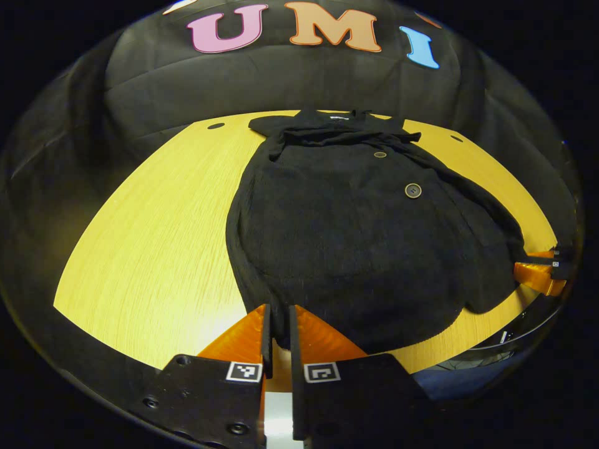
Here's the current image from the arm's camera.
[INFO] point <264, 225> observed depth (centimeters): 19
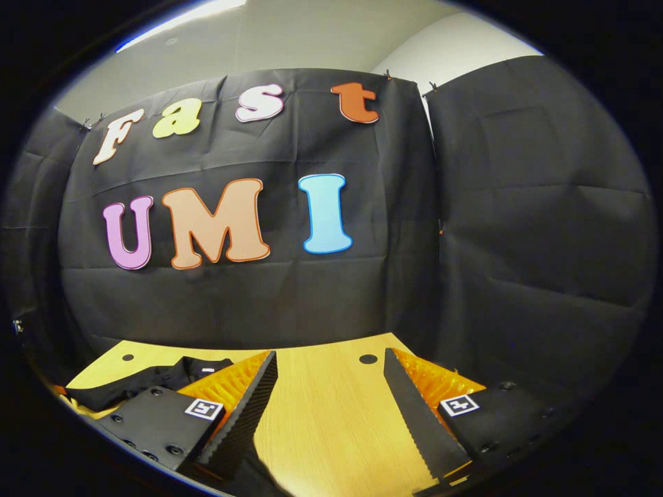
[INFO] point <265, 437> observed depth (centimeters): 25
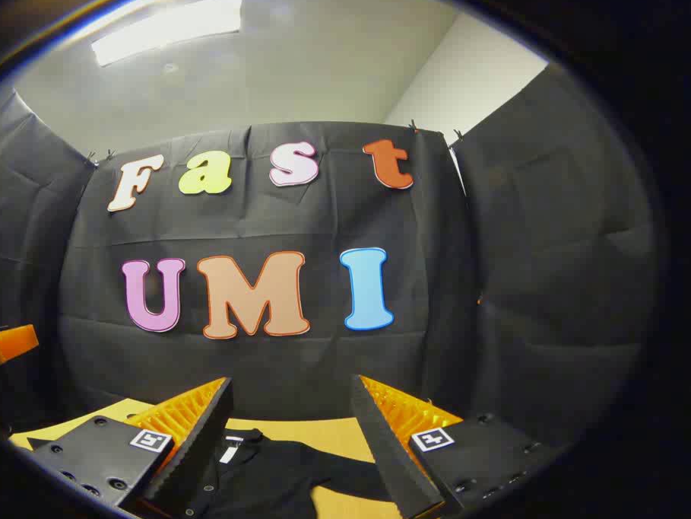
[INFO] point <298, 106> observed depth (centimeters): 200
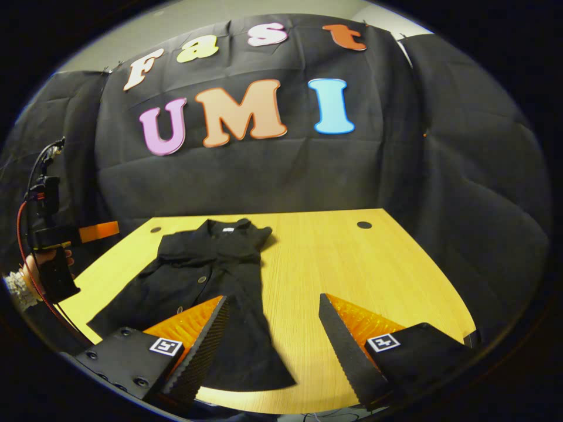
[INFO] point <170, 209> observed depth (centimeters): 84
